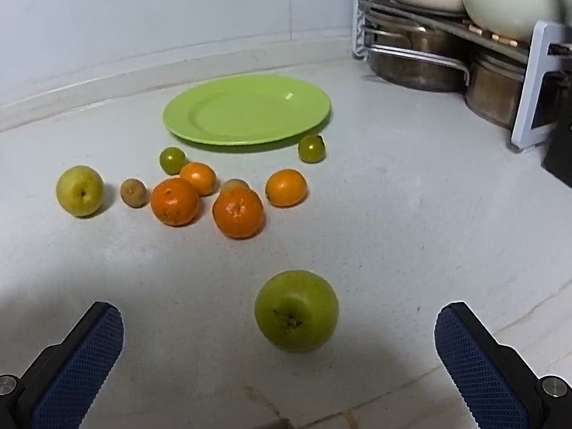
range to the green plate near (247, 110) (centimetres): 51
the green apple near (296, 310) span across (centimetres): 5
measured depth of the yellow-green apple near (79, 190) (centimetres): 32
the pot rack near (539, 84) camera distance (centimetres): 35
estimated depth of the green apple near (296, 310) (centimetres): 21
